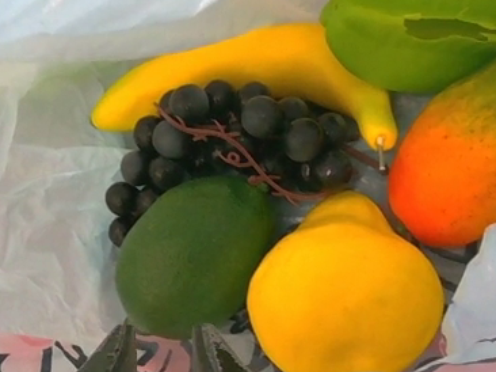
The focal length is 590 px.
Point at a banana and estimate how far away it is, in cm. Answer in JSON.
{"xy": [248, 57], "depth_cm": 27.4}
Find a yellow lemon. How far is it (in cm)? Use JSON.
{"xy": [343, 295], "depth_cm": 21.9}
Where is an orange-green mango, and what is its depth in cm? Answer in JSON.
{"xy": [491, 145], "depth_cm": 21.6}
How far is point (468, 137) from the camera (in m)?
0.221
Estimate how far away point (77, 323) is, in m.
0.337
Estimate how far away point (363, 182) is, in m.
0.270
